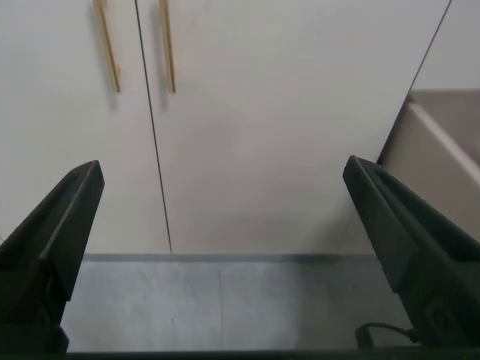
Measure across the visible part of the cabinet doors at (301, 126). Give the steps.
Real span ~ 40.1 cm
Edges: (158, 126), (390, 126)
Apparent span = 390 - 158 = 232 px
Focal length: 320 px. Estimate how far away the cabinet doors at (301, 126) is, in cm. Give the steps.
Distance from the camera = focal length * real span / apparent span = 320 * 40.1 / 232 = 55.3 cm
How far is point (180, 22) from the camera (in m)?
0.428
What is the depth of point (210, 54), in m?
0.461
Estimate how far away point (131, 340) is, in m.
0.803
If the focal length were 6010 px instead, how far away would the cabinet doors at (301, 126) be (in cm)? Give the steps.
Distance from the camera = focal length * real span / apparent span = 6010 * 40.1 / 232 = 1038.8 cm
